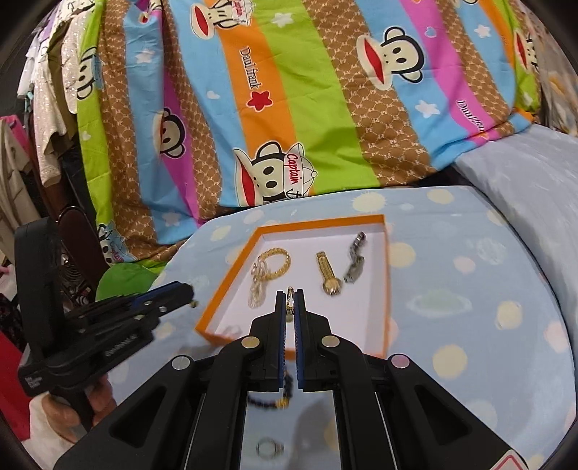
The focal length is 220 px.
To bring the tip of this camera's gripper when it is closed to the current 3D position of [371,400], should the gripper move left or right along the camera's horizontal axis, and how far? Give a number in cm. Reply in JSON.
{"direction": "right", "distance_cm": 2.2}

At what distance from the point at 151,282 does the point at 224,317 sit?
425 mm

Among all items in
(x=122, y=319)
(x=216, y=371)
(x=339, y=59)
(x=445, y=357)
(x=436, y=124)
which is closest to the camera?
(x=216, y=371)

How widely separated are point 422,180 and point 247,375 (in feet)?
1.663

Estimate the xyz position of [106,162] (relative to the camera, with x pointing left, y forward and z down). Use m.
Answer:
(0.530, 0.449, -0.234)

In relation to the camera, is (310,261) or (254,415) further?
(310,261)

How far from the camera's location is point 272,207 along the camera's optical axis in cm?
48.4

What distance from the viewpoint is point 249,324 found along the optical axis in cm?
25.9

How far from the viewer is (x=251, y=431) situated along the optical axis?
15.1 centimetres

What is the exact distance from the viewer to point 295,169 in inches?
21.19

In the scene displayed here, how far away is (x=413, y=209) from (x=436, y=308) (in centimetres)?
19.3

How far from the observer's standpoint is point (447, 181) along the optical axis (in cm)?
39.1

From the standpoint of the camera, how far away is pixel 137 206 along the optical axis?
57.8 cm

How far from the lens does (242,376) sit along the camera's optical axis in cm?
6.1

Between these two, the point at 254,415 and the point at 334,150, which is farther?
the point at 334,150

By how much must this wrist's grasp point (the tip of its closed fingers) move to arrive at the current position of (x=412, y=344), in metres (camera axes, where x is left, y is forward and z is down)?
(-0.113, 0.044, 0.058)

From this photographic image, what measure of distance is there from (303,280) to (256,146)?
394 millimetres

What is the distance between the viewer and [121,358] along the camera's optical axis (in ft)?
0.291

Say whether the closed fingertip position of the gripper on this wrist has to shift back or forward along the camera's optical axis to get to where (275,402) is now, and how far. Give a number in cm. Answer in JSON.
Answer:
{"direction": "forward", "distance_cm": 4.2}

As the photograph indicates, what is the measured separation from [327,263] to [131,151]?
0.607m

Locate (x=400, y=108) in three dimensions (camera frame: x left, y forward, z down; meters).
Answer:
(-0.267, 0.421, -0.327)

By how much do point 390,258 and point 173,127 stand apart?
2.466 feet

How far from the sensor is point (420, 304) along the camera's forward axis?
0.659 feet

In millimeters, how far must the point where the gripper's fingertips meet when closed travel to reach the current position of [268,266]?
206

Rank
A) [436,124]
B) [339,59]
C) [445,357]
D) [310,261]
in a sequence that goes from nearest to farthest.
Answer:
[445,357] → [310,261] → [436,124] → [339,59]

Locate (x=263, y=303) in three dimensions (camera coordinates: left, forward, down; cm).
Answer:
(3.5, 27.8, 7.7)

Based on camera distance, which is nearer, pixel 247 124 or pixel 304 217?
pixel 304 217
